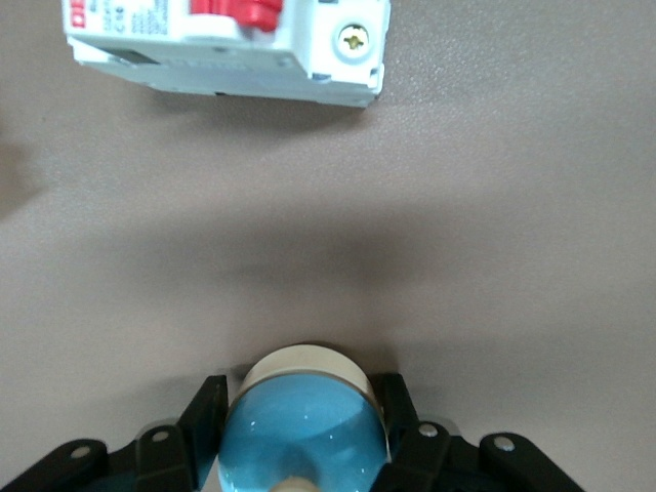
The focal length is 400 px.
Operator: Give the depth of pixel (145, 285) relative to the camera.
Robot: About 15.5 cm from the camera.
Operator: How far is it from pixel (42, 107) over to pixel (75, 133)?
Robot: Looks like 1.5 cm.
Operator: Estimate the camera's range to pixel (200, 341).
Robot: The depth is 15.8 cm.
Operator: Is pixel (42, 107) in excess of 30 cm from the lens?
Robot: No
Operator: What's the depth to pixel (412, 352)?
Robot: Roughly 15.1 cm.
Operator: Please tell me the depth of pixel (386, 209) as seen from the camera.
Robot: 14.1 cm or so.
